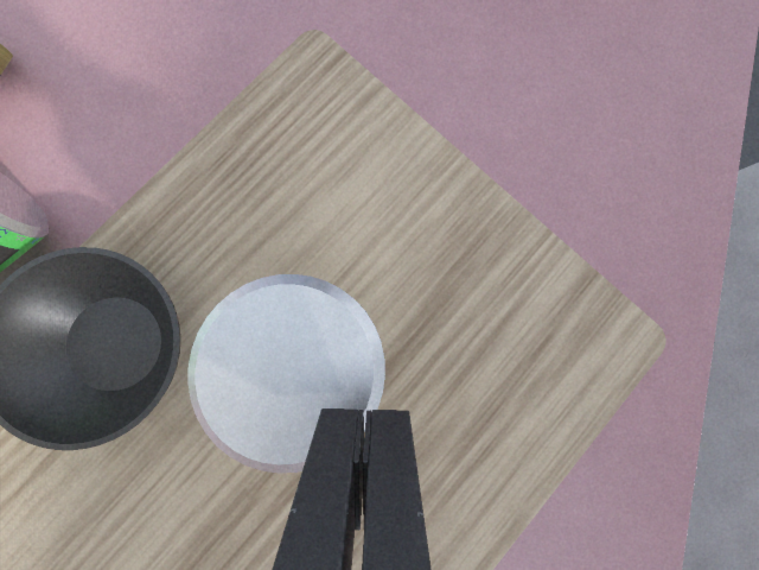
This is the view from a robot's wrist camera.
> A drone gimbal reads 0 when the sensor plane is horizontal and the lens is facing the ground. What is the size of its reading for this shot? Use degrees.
around 7°
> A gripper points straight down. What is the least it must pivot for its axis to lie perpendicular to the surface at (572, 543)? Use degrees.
around 0°
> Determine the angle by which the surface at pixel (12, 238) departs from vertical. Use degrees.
around 6°
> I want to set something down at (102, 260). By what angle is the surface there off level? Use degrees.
around 64°
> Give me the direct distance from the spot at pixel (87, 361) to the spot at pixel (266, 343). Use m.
around 0.181 meters
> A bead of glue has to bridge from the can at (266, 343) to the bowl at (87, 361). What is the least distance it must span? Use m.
around 0.041 meters
